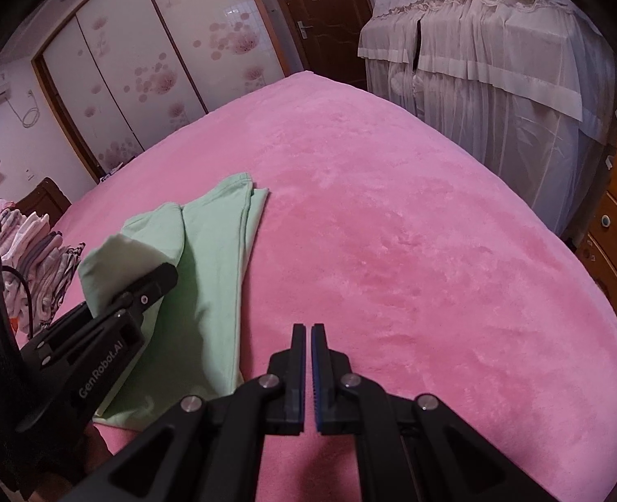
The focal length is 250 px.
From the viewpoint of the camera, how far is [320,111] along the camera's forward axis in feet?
1.443

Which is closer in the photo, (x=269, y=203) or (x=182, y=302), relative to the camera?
(x=182, y=302)

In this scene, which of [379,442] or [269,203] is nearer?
[379,442]

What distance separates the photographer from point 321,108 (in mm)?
452

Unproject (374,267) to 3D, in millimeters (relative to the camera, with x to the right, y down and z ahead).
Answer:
(47, 11, 172)

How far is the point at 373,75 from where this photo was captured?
1330 millimetres

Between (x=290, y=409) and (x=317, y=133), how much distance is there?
377 mm

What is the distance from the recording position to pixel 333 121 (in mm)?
379

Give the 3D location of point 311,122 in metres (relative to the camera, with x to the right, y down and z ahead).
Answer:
(0.005, -0.231, 0.407)

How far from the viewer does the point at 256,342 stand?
0.161 meters

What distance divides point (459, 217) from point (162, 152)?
3.470 ft

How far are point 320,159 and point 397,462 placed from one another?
1.006 ft

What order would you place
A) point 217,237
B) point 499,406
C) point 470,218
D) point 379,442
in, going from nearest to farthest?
1. point 379,442
2. point 499,406
3. point 470,218
4. point 217,237

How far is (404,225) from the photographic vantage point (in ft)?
0.617

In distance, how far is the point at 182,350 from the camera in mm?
161

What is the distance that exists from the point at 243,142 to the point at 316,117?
0.151m

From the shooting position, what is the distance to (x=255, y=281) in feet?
0.649
